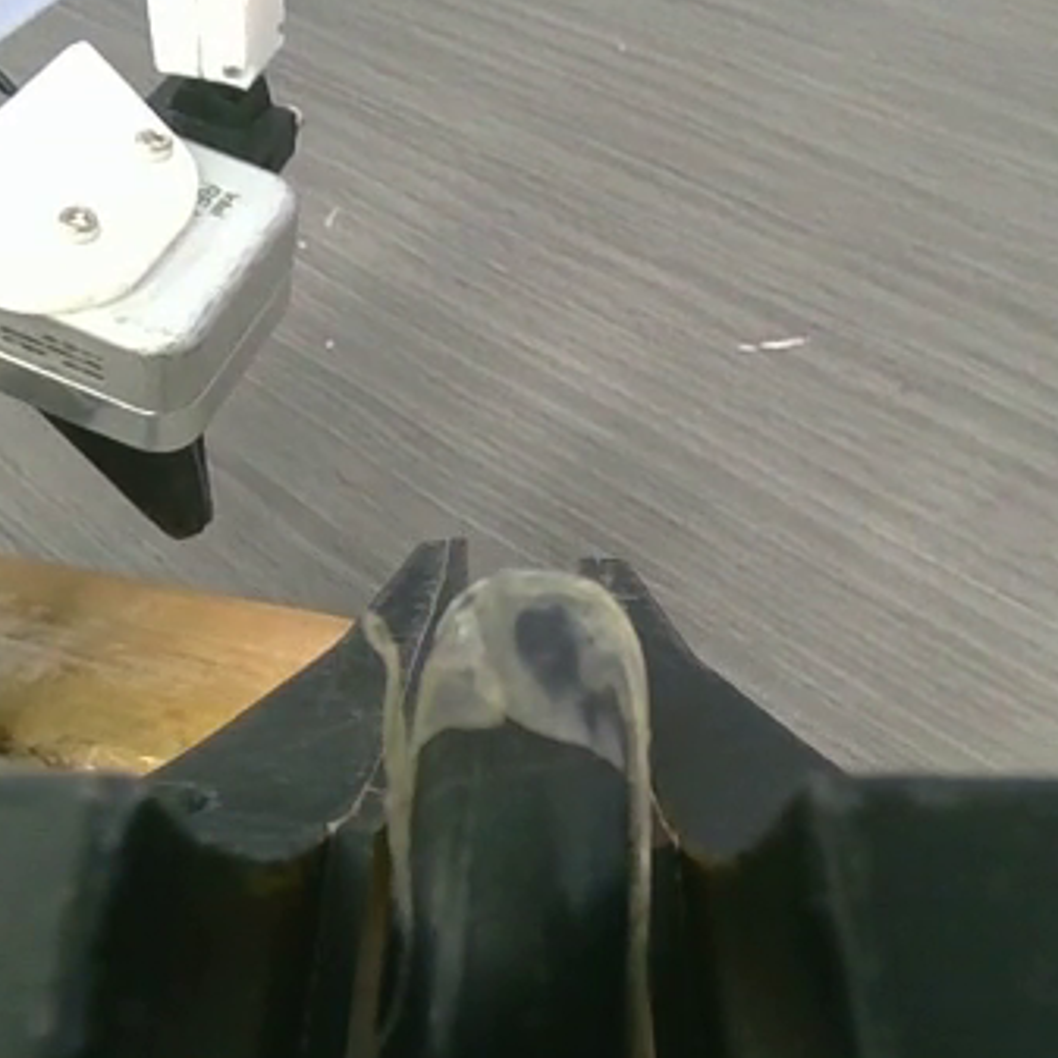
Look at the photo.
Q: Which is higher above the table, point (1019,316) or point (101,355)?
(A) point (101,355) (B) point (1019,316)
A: A
